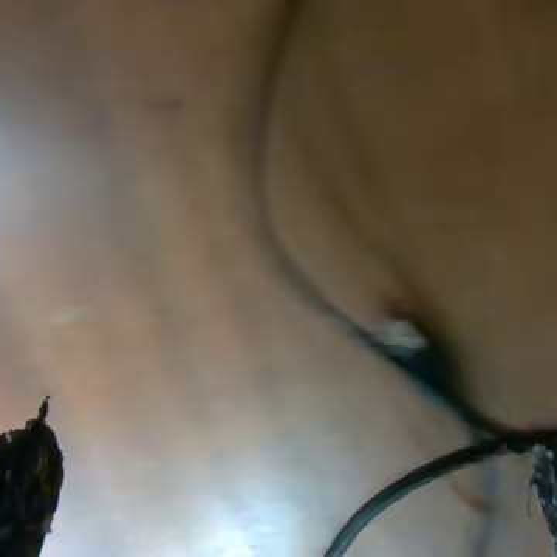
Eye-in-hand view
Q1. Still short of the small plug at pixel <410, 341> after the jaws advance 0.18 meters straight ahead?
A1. nope

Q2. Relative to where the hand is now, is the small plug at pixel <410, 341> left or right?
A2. right

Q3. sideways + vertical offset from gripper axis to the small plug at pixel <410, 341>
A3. right: 0.035 meters, then down: 0.023 meters

